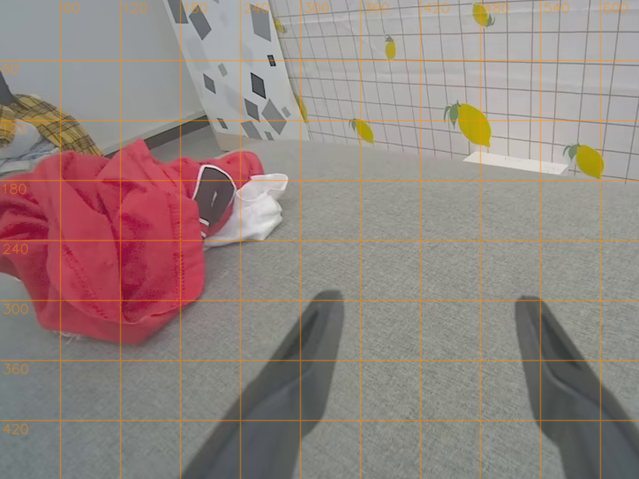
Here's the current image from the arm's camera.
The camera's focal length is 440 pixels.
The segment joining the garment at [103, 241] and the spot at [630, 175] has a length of 32.3 inches.
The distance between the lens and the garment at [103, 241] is 11.2 inches.
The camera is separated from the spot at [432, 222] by 12.2 inches.
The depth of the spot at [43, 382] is 11.3 inches.
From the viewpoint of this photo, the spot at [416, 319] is 9.0 inches away.
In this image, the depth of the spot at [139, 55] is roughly 77.9 inches.
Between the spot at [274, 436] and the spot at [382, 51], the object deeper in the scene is the spot at [382, 51].
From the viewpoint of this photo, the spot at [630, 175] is 28.0 inches away.
